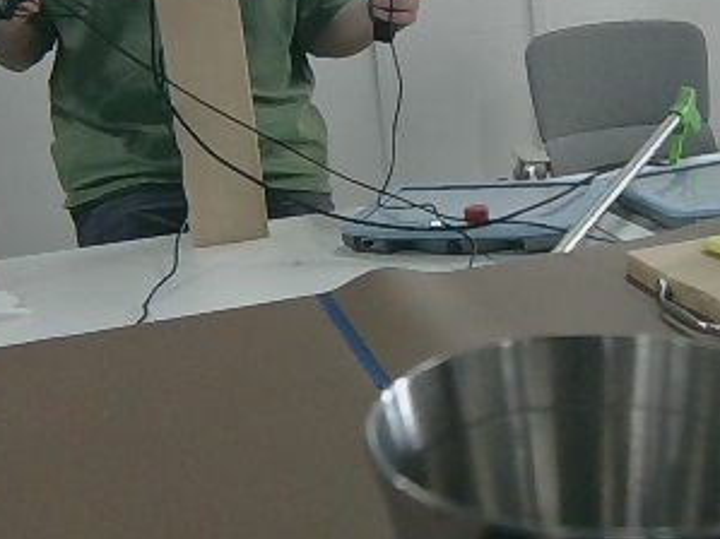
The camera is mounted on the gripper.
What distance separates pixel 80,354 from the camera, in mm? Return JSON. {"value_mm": 779}
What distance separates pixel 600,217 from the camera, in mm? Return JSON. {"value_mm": 1227}
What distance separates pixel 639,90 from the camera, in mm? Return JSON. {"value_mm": 2476}
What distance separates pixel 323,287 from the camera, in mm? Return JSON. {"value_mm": 1211}
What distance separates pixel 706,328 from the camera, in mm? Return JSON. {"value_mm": 672}
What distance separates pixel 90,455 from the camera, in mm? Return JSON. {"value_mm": 622}
